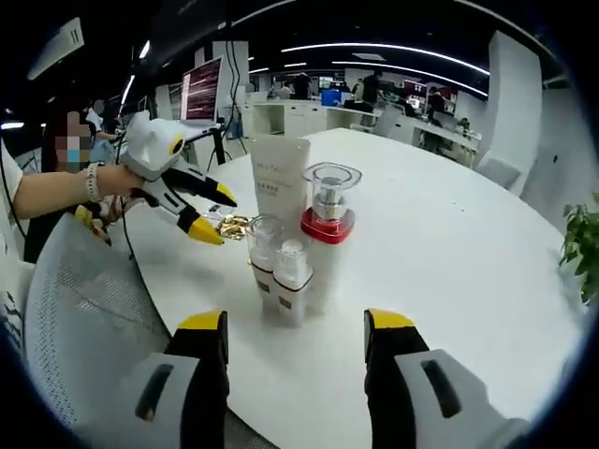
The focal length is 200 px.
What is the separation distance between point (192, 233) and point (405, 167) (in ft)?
2.150

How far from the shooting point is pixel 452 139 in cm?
153.3

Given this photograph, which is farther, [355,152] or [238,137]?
[238,137]

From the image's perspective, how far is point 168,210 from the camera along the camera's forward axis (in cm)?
21.0

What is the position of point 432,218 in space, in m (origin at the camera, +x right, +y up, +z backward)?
(0.301, 0.015, -0.363)

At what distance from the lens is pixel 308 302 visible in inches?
8.13

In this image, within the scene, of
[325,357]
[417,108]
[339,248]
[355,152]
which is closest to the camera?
[339,248]

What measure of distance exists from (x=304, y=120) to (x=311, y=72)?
119.71 inches

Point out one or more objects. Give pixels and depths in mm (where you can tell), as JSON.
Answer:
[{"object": "small gold foil packet", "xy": [231, 224], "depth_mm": 351}, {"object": "red collar", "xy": [328, 220], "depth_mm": 145}, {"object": "round white table", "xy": [487, 281]}, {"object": "tall white tube", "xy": [279, 182], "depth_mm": 157}]

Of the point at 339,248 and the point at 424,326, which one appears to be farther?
the point at 424,326

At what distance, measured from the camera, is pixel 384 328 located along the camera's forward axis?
0.080 metres

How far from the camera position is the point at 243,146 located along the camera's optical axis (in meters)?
3.146

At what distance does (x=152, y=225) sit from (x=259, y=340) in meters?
0.347

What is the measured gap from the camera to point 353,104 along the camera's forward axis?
7.207 feet

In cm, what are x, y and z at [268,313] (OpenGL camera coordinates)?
(-3.4, -10.6, -21.9)

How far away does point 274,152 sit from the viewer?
0.481 feet

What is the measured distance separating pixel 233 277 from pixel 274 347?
116 millimetres

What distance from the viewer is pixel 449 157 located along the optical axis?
2.431m
